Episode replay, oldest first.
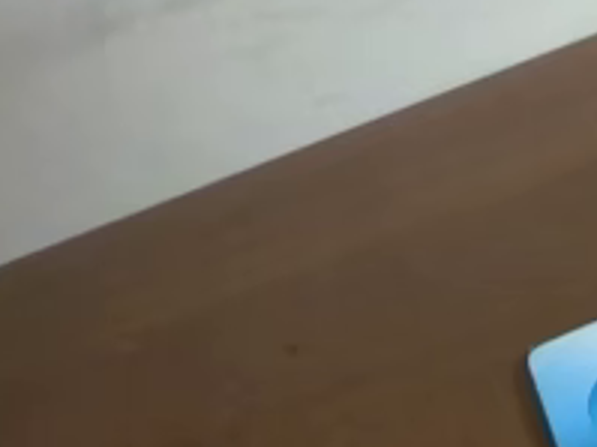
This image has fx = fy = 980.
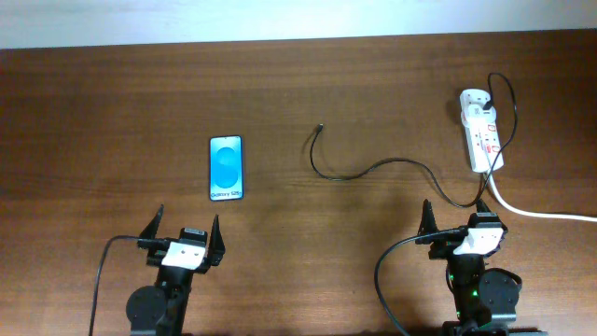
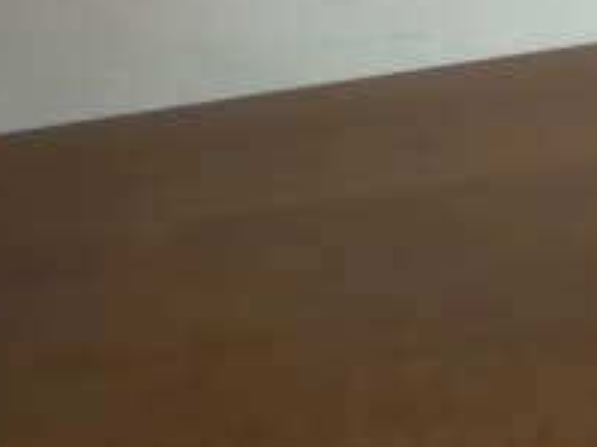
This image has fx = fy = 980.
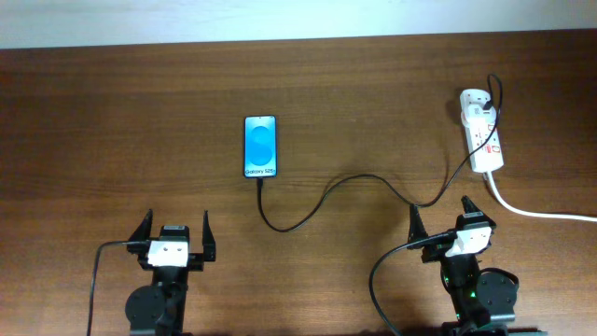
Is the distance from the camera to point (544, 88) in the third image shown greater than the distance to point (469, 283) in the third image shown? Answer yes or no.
Yes
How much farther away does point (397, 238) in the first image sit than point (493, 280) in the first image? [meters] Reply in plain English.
Looks like 0.068 m.
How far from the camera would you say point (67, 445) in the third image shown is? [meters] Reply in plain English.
The camera is 0.402 m from point (67, 445) in the third image shown.
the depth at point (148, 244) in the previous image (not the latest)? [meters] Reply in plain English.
I'd estimate 0.521 m.
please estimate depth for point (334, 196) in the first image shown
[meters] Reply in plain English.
Somewhere near 0.573 m.
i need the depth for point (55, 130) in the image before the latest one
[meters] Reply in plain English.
That's 0.686 m.
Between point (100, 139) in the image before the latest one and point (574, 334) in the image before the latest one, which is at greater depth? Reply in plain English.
Looks like point (100, 139) in the image before the latest one.
